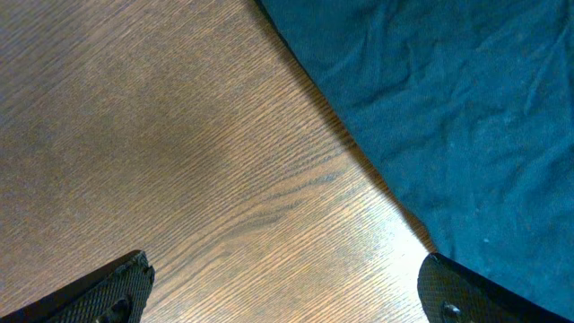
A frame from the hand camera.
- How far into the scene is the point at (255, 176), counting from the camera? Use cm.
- ~21.0 centimetres.
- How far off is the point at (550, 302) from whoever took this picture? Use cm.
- ~19.9 centimetres.
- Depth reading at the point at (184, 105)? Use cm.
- ~20.9 centimetres.
